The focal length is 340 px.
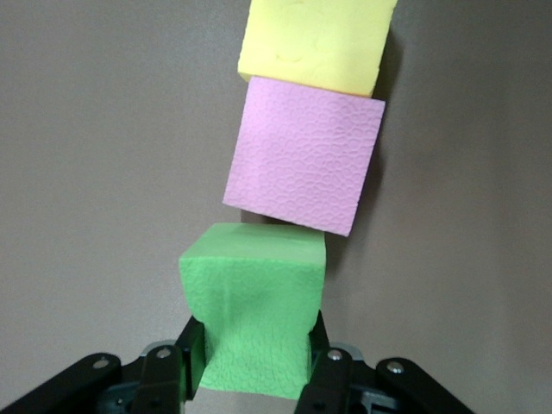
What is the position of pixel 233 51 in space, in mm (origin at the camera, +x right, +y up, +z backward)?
(-28, 98, -205)

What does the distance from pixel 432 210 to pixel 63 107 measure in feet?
0.809

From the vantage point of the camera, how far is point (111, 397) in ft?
0.339

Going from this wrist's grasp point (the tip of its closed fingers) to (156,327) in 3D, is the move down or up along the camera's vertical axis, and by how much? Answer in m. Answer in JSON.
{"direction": "down", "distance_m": 0.020}

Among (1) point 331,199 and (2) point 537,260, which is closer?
(1) point 331,199

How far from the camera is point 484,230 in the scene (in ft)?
0.691

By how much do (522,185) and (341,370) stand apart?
0.177 meters

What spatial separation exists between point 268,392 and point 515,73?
0.726ft

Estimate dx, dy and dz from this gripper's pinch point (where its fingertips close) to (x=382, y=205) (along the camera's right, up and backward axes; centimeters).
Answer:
(7.6, 6.5, -4.7)

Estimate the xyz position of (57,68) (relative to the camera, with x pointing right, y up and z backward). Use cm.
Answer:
(-14.2, 9.1, -21.2)

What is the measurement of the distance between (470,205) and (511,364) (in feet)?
0.368

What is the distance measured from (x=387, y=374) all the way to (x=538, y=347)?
18.1 centimetres

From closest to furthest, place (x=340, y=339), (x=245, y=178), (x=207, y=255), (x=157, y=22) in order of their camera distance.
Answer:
1. (x=207, y=255)
2. (x=245, y=178)
3. (x=157, y=22)
4. (x=340, y=339)

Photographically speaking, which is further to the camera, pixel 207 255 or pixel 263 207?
pixel 263 207

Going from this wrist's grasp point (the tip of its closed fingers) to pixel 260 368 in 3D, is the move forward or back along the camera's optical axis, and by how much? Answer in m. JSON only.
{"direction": "back", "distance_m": 0.026}

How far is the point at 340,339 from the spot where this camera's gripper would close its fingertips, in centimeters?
8.6

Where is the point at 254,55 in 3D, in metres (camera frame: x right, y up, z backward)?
(-0.011, 0.070, -0.151)

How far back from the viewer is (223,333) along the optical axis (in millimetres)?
137

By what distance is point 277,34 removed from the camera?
5.87 inches

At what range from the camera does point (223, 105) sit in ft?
0.688

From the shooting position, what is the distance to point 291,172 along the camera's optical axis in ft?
0.496

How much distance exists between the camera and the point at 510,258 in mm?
213

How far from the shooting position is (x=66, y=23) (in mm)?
207

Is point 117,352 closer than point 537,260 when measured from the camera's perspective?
No

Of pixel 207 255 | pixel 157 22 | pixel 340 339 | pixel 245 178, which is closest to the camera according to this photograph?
pixel 207 255

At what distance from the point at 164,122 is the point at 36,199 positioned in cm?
10.4

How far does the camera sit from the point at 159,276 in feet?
0.749
